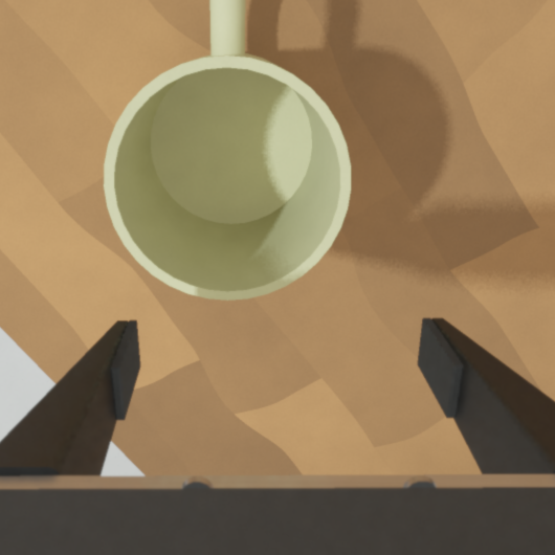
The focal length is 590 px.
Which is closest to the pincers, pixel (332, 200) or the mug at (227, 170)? pixel (332, 200)
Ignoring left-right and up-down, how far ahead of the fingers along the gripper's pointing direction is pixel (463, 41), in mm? 106 mm
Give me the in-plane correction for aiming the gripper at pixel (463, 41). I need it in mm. right 76 mm; up 75 mm
